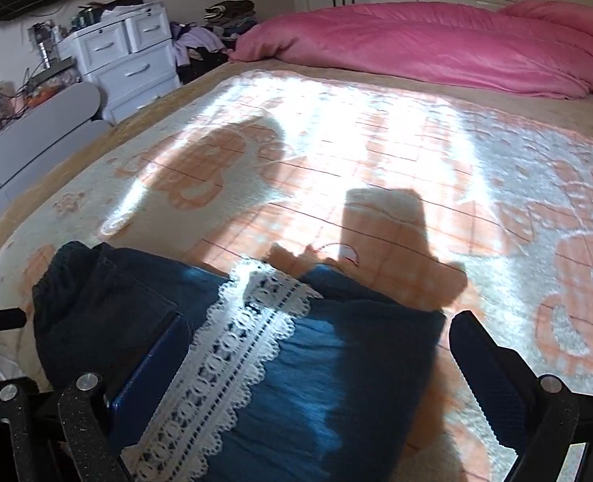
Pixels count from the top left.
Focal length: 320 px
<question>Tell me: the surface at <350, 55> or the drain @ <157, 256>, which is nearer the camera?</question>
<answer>Not in frame</answer>
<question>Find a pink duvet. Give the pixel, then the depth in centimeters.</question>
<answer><474, 40>, 58.3 cm</answer>
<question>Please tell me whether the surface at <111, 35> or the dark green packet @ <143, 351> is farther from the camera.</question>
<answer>Dark green packet not found</answer>
